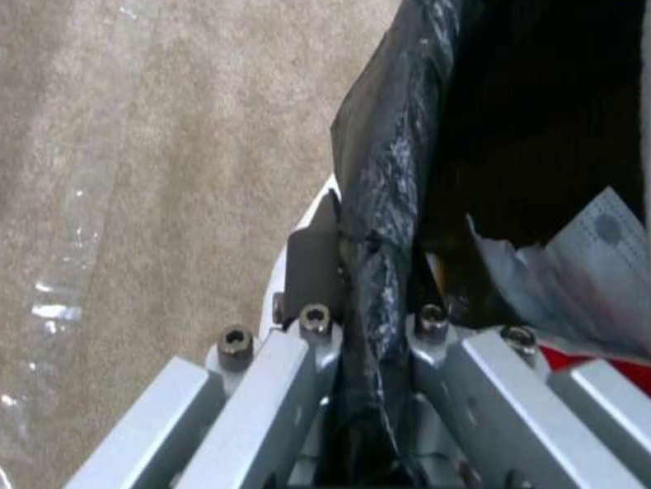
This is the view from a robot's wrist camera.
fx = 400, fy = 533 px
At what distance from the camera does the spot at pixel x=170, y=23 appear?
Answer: about 0.567 metres
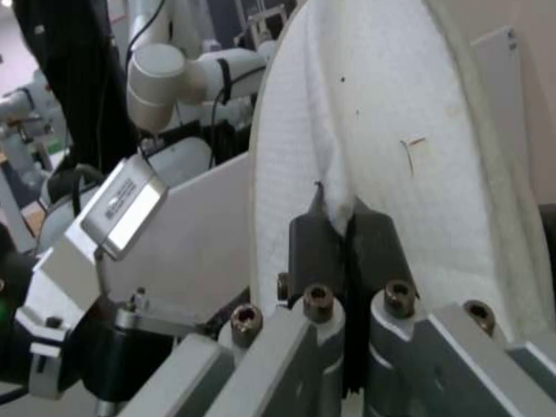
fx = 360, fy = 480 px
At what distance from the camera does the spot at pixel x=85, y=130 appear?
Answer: about 1.728 metres
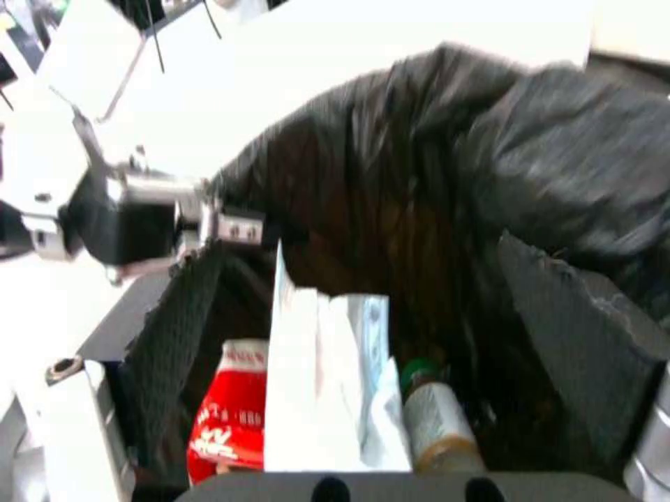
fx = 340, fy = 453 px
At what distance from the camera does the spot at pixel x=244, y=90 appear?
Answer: about 0.555 metres
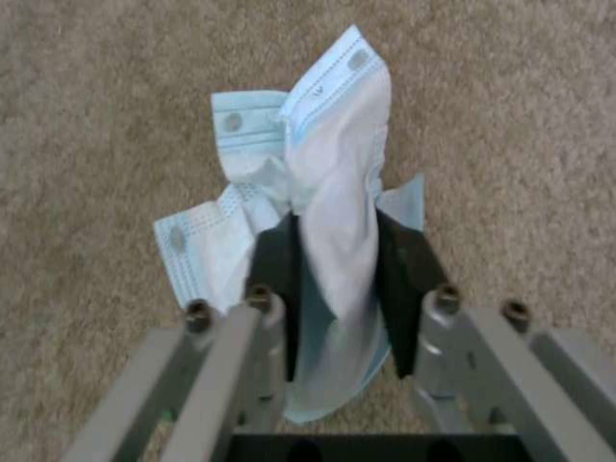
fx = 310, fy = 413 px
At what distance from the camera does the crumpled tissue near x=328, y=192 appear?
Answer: about 0.110 metres
